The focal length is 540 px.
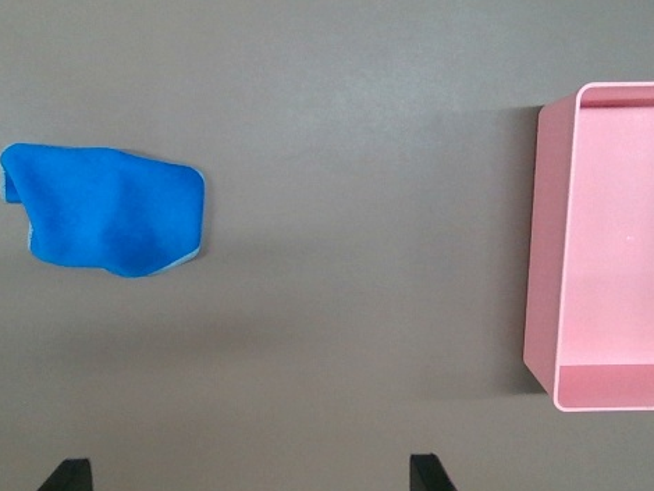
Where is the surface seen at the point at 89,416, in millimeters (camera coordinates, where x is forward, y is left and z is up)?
(637, 294, -212)

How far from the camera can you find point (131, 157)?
0.578 m

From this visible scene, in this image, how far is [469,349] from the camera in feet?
2.116

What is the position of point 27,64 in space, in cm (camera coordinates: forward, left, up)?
(57.5, 33.0, 19.9)

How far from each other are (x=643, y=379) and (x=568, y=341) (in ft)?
0.276

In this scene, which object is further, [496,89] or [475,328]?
[475,328]

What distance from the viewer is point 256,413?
0.646 m

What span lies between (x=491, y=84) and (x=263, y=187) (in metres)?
0.272

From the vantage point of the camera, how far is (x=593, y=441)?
0.670 m

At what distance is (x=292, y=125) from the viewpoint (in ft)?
1.961

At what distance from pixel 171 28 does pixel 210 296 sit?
299mm

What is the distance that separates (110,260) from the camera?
0.575 meters

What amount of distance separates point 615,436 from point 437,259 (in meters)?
0.317

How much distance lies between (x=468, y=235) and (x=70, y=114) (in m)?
0.467

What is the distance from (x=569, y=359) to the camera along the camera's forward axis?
0.649 m

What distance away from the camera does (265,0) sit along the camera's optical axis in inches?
22.70

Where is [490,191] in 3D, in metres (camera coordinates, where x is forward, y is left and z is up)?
(0.618, -0.182, 0.060)

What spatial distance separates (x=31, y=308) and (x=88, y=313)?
0.227 ft

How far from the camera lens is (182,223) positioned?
59.4 centimetres

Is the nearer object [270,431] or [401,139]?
[401,139]
